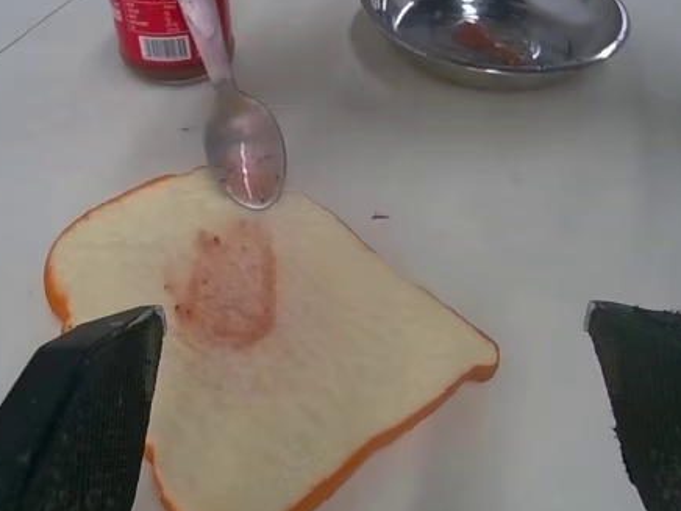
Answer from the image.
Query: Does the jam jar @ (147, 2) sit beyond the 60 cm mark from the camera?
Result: no
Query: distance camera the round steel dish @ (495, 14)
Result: About 36.6 cm.
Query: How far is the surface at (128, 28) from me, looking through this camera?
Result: About 29.8 cm from the camera.
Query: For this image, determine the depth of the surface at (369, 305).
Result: 20.9 cm or so.
